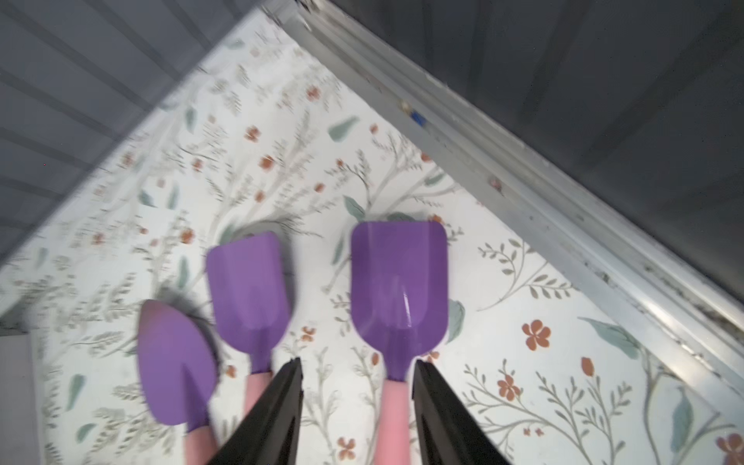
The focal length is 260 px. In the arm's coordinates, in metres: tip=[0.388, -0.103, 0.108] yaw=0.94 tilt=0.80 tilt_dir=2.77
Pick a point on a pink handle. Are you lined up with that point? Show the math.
Pink handle: at (393, 436)
Going straight down, the gripper lands at: (396, 348)
Gap right in the image ≈ -0.002 m
Gap up in the image ≈ -0.047 m
Image right, in the arm's axes = (cos(yaw), sin(yaw)) = (cos(0.94), sin(0.94)) = (0.590, 0.808)
Image up, in the arm's axes = (-sin(yaw), cos(yaw)) = (-0.808, 0.590)
Move = gap right · image right + gap up · image up = -0.002 · (0.590, 0.808) + (-0.047) · (-0.808, 0.590) = (0.037, -0.029) m
New position = tip + move = (0.388, -0.103) + (0.037, -0.029) = (0.425, -0.132) m
Distance to move = √(0.037² + (-0.029)²) = 0.047 m
Lined up (within 0.02 m)? 0.047 ≥ 0.02, so no
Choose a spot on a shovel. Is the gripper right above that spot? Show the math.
Shovel: at (176, 364)
Going straight down, the gripper lands at: (396, 348)
Gap right in the image ≈ -0.190 m
Gap up in the image ≈ -0.019 m
Image right, in the arm's axes = (cos(yaw), sin(yaw)) = (cos(0.94), sin(0.94)) = (0.590, 0.808)
Image up, in the arm's axes = (-sin(yaw), cos(yaw)) = (-0.808, 0.590)
Move = gap right · image right + gap up · image up = -0.190 · (0.590, 0.808) + (-0.019) · (-0.808, 0.590) = (-0.097, -0.165) m
New position = tip + move = (0.388, -0.103) + (-0.097, -0.165) = (0.291, -0.268) m
Distance to move = √((-0.097)² + (-0.165)²) = 0.191 m
Lined up (within 0.02 m)? 0.191 ≥ 0.02, so no
